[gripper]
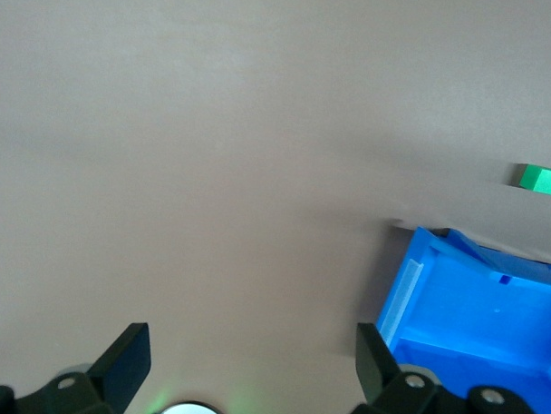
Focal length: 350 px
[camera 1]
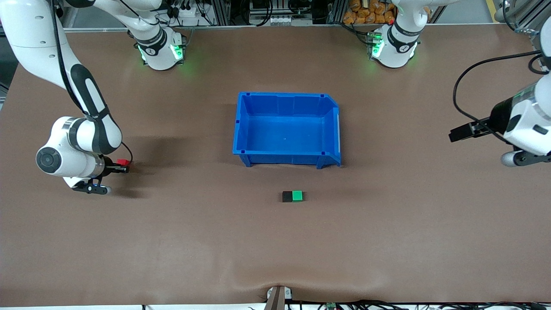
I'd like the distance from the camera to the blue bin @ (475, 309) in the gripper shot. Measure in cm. about 61.1 cm
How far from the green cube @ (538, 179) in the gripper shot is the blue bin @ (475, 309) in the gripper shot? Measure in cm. about 24.3 cm
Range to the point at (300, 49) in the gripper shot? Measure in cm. about 50.3 cm
